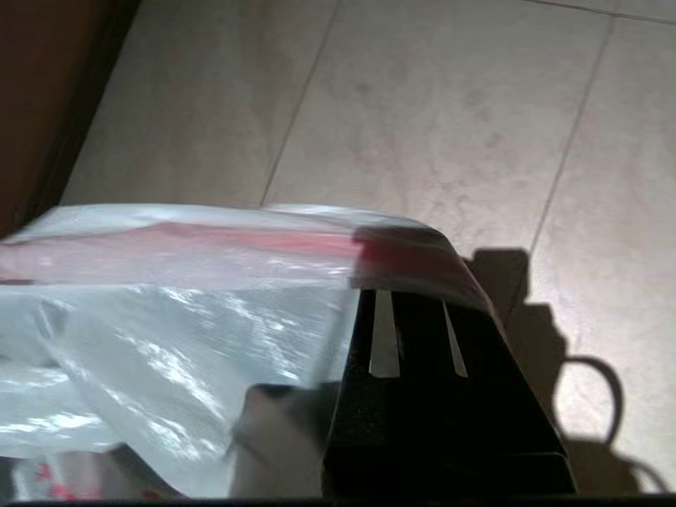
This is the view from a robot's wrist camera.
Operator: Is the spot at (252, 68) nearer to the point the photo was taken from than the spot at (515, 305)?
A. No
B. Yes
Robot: A
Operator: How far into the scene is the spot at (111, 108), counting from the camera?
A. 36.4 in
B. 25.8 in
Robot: B
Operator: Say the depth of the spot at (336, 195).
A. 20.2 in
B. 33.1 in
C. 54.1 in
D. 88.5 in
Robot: A
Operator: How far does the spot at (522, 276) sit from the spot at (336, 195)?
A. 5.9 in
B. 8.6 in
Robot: B
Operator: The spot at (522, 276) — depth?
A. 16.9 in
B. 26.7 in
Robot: A
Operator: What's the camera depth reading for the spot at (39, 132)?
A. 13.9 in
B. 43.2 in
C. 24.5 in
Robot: C
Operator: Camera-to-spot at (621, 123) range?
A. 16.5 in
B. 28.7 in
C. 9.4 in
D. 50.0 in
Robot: A
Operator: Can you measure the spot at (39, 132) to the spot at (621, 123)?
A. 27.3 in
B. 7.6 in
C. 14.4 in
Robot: A
